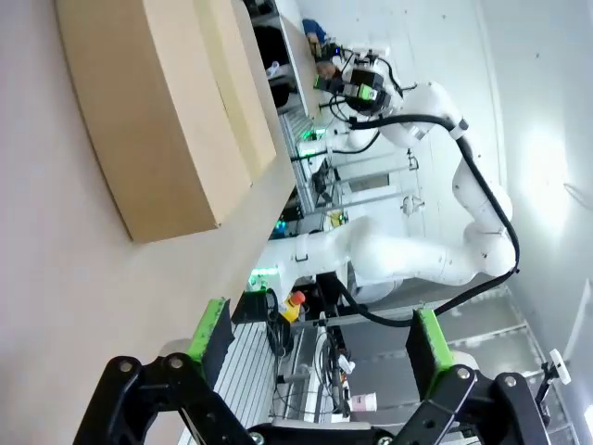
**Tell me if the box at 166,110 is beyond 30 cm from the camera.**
Nope

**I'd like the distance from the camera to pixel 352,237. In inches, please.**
Roughly 32.3 in

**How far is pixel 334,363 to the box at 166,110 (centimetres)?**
Roughly 112.1 cm

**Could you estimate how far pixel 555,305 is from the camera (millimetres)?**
Roughly 2302 mm

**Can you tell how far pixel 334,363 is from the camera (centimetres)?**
Roughly 116.8 cm

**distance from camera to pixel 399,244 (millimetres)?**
Roughly 762 mm

